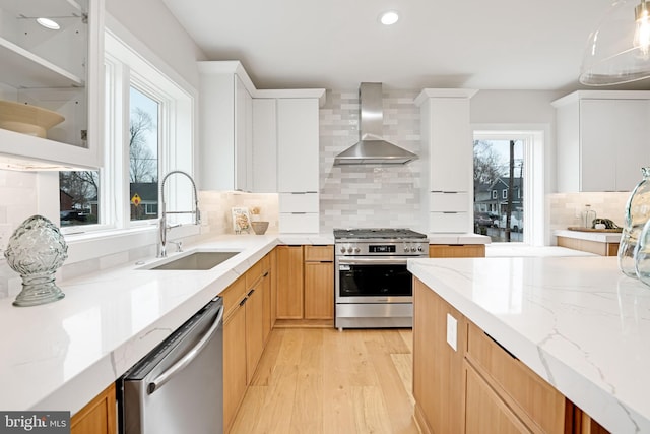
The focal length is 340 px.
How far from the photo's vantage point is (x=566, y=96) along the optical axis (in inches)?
148

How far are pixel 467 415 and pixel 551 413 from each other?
0.49m

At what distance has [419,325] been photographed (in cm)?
174

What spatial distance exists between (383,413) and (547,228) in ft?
10.5

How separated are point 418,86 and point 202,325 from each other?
3.49 m

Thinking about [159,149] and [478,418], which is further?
[159,149]

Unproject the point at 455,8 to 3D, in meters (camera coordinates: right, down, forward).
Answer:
(0.90, -1.43, 2.36)

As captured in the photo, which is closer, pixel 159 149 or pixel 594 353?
pixel 594 353

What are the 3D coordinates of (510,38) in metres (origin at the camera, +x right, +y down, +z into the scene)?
(1.49, -1.44, 2.77)

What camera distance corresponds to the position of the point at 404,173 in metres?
3.93

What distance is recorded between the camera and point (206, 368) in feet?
4.29

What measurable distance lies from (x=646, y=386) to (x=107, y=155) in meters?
2.36

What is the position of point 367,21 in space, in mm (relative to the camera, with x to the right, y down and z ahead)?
(309, -1430, 2521)

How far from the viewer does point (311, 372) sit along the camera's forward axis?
2.40m

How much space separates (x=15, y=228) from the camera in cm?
123

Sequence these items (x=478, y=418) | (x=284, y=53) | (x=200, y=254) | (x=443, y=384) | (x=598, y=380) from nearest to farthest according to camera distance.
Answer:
1. (x=598, y=380)
2. (x=478, y=418)
3. (x=443, y=384)
4. (x=200, y=254)
5. (x=284, y=53)

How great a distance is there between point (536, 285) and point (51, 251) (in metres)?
1.64

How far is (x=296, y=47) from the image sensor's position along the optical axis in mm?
2906

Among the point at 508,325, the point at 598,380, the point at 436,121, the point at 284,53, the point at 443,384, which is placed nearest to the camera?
the point at 598,380

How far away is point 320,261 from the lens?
3.27 meters

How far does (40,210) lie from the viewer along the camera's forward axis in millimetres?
1312

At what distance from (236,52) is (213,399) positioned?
273 centimetres

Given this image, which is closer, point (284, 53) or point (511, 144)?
point (284, 53)
